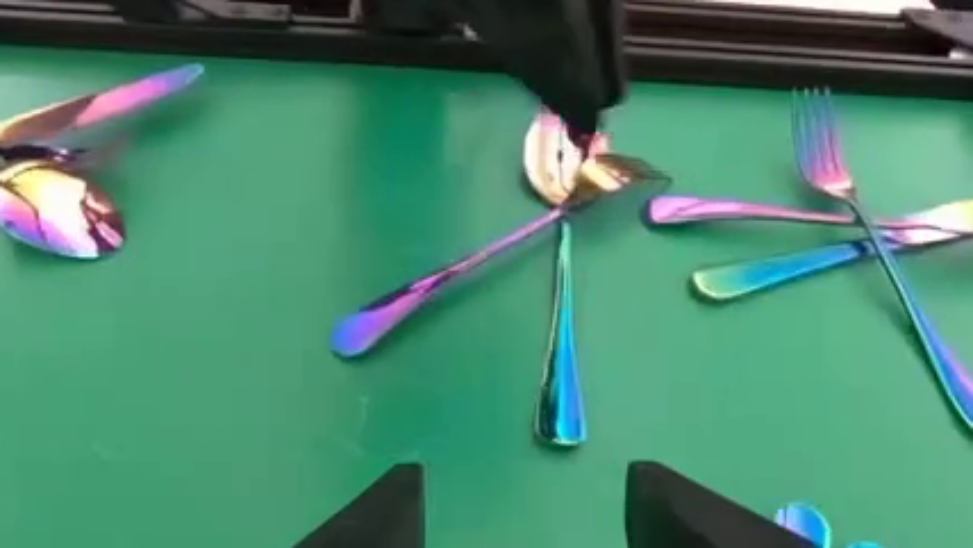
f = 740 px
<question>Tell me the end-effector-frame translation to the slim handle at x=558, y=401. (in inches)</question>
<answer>1.1 in to the right, 2.1 in down and 6.1 in forward</answer>
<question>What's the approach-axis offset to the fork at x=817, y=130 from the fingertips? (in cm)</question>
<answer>around 33.3 cm</answer>
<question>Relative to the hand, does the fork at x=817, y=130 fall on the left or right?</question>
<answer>right</answer>
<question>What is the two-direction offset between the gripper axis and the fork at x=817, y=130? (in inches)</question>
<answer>7.6 in to the right and 1.3 in up</answer>
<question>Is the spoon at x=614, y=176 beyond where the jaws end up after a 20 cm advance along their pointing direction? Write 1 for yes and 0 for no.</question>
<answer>1</answer>
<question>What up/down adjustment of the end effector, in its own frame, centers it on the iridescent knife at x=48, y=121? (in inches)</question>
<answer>1.6 in up</answer>
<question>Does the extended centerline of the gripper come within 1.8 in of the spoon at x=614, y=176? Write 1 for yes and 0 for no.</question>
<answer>0</answer>
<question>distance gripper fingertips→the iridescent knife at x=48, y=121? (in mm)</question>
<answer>around 341 mm</answer>
